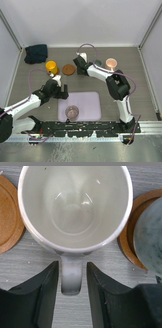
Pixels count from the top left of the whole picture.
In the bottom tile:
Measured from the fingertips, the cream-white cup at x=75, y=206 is 7 centimeters away.
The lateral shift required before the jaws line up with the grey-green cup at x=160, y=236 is 7 centimeters right.
